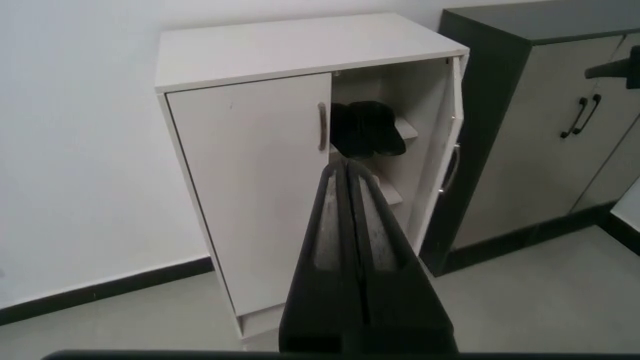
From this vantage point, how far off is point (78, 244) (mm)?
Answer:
1002 mm
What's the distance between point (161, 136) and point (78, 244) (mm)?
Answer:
465 mm
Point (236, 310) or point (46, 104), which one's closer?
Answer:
point (46, 104)
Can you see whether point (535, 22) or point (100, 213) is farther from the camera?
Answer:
point (100, 213)
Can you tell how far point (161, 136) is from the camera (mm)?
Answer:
867 mm
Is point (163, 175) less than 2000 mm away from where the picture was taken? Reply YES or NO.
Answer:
YES
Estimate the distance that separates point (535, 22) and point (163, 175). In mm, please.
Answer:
1062 mm
